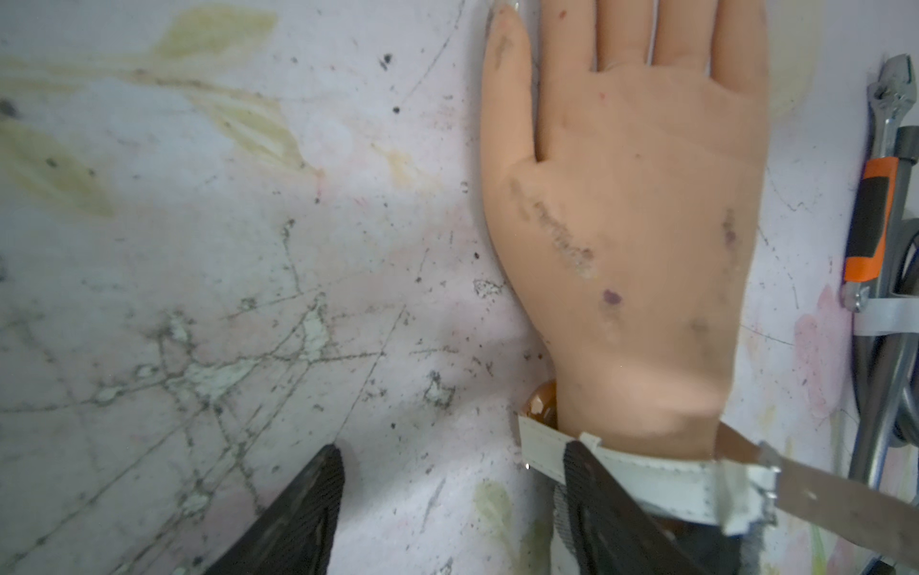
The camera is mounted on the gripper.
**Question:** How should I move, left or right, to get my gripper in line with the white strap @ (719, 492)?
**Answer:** Right

